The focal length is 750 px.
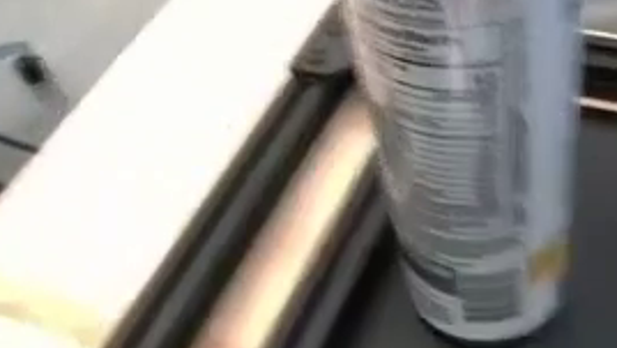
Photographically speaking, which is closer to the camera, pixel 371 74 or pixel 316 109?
pixel 371 74

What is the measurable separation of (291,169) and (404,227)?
102mm

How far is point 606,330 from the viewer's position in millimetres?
246

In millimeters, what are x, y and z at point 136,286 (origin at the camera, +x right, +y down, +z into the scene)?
(-67, 46, 310)

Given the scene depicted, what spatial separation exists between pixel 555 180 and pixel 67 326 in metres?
0.200

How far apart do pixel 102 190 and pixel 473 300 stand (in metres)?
0.186

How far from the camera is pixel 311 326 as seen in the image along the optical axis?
254 millimetres

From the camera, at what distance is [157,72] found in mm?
394

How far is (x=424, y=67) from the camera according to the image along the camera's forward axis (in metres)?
0.168

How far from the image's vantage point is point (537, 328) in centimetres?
25.3

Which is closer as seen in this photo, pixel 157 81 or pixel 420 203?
pixel 420 203

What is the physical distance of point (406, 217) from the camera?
0.715ft

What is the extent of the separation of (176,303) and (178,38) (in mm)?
180

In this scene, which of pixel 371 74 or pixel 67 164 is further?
pixel 67 164

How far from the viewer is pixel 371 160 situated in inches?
11.90

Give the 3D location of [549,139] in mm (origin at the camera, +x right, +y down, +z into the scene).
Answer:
(62, -9, 186)

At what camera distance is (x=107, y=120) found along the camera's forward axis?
378 millimetres
